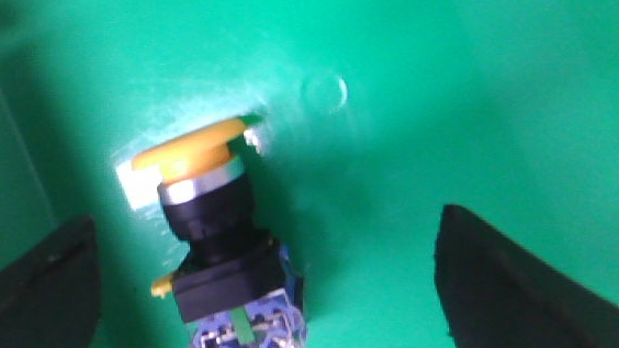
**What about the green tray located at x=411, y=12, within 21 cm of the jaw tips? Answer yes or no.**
yes

